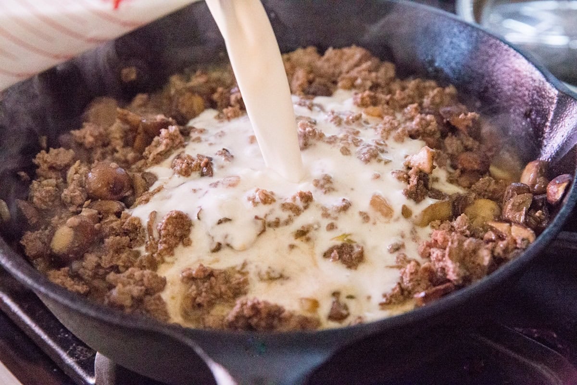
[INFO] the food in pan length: 25.0 cm
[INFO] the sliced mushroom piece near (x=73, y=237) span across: 2.1 cm
